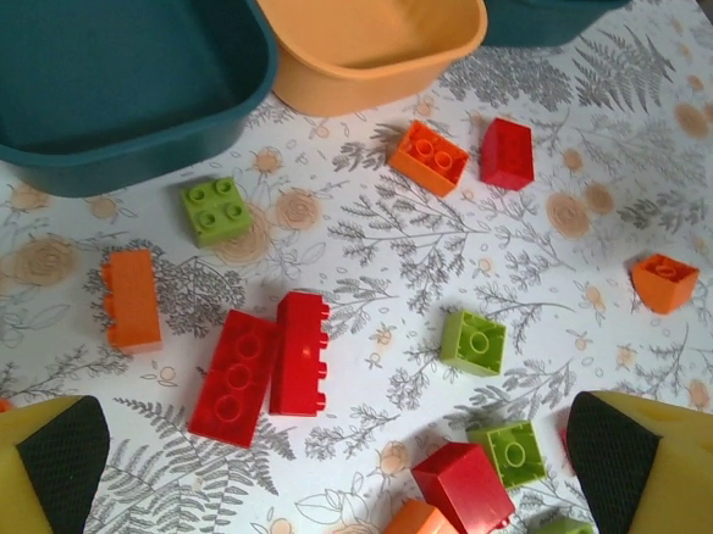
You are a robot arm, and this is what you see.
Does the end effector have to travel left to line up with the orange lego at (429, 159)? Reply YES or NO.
NO.

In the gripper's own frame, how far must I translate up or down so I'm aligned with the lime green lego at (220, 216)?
Move the gripper 34 millimeters down.

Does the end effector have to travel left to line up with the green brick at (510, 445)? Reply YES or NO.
NO.

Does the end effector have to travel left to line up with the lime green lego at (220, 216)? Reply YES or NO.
YES.

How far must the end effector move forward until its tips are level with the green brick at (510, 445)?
Something like 127 millimeters.

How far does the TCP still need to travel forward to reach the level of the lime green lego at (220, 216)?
Approx. 182 millimeters.

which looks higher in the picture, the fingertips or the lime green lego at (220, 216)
In the picture, the lime green lego at (220, 216) appears higher than the fingertips.

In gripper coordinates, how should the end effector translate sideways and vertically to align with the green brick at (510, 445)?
Go 105 millimeters right and 155 millimeters down.

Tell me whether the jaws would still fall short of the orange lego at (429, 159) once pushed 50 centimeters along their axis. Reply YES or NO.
NO.

